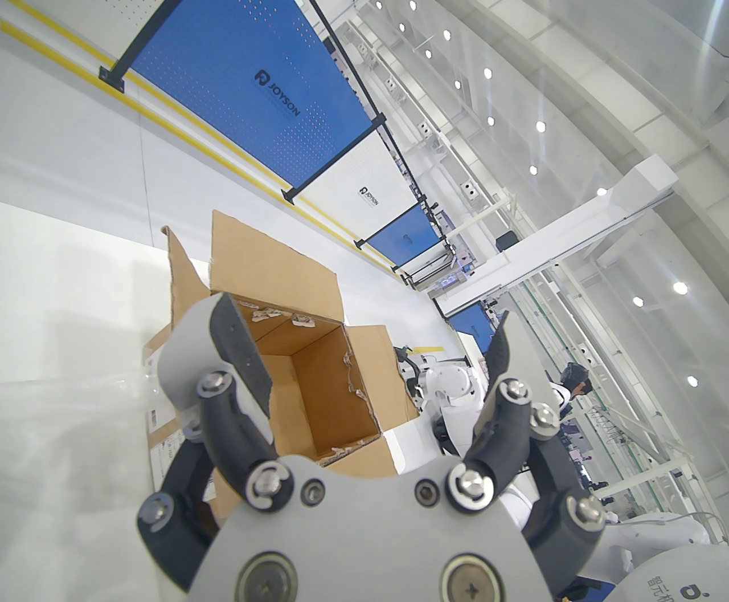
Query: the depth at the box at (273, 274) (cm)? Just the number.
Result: 43.2
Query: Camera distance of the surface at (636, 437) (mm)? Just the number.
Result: 5573
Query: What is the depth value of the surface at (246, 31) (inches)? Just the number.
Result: 58.6
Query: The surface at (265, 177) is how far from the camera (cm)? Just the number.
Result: 246.1
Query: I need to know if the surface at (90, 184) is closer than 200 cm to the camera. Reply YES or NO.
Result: YES.
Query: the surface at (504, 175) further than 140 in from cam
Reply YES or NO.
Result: YES.
